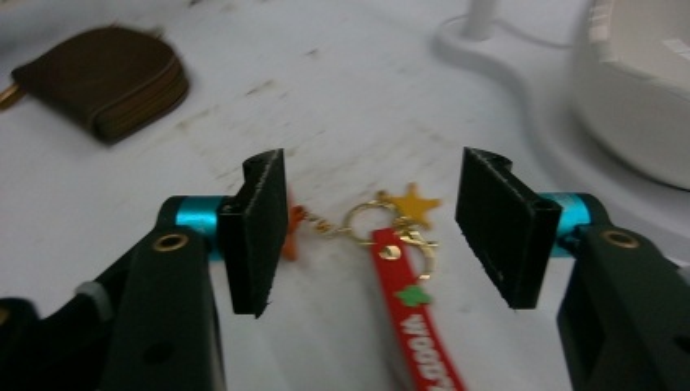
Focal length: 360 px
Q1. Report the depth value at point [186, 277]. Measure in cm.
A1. roughly 6.3 centimeters

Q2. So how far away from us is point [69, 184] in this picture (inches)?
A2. roughly 8.3 inches

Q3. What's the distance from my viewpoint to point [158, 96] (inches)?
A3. roughly 9.4 inches

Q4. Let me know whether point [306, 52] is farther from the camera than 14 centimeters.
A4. yep

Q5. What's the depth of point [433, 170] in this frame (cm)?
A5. roughly 20.3 centimeters

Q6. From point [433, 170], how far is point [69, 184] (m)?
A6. roughly 0.217 meters

